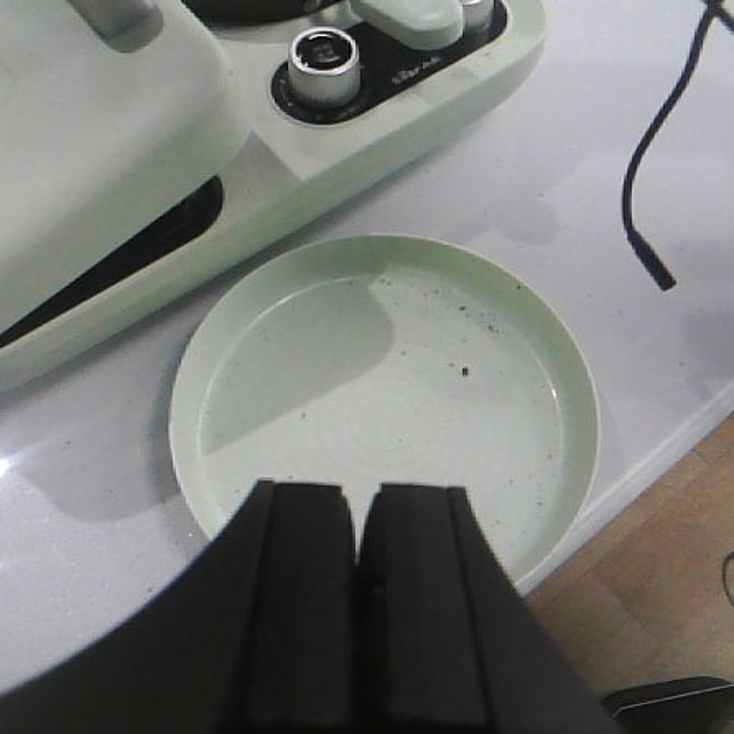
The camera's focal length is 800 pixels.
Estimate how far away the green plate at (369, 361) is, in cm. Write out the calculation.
Real size ≈ 18.4 cm
Opposite edges: (181, 364), (597, 432)
Size in pixels = sqrt((597 - 181)^2 + (432 - 364)^2) = 422 px
Distance from the camera = focal length * real size / size in pixels = 800 * 18.4 / 422 = 34.9 cm
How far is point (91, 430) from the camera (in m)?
0.366
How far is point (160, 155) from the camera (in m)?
0.296
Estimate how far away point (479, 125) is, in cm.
46.2
